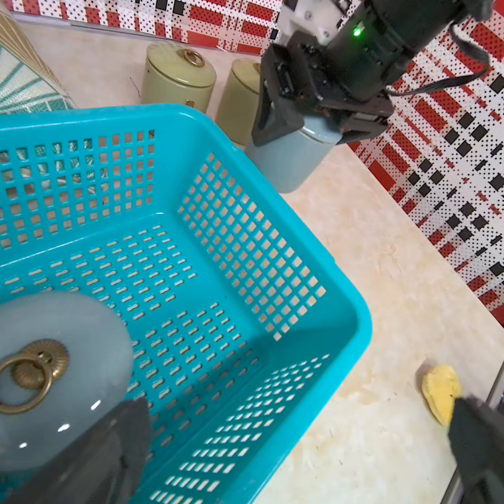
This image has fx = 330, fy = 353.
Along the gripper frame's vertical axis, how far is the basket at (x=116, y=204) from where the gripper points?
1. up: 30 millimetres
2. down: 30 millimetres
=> 2
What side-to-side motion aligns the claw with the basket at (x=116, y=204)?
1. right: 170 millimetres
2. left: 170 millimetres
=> 2
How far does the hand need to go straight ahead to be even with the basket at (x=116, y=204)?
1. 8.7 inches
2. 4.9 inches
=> 1
